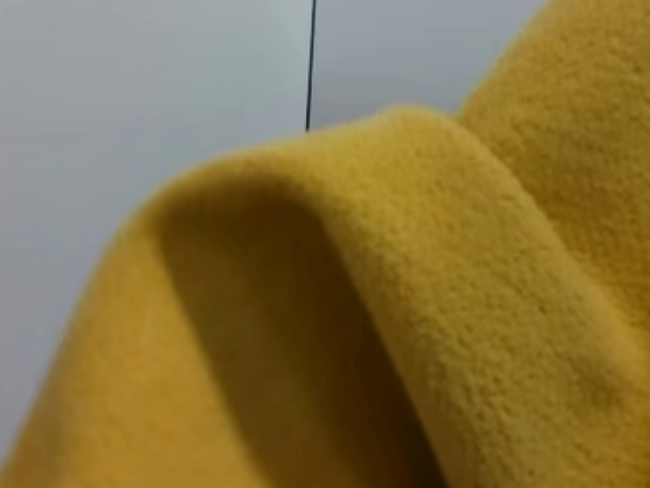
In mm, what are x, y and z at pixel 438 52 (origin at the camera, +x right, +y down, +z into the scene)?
(87, -146, 819)

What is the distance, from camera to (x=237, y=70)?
2.455 ft

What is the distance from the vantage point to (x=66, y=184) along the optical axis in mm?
599

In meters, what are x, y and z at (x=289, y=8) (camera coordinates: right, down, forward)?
(-0.027, -0.177, 0.805)

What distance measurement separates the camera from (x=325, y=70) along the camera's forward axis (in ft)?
2.76

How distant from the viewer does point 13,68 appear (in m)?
0.55

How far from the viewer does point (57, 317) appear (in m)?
0.60

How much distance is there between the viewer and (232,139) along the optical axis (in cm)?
74.8

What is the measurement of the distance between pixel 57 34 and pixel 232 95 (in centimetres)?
18.0

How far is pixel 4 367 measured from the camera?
22.34 inches

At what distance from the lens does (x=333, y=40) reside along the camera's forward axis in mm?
838

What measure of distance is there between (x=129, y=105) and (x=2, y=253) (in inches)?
5.11

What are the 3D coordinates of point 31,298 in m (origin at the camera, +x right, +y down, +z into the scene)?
(-0.156, 0.029, 0.581)

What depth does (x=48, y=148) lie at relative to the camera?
583 mm
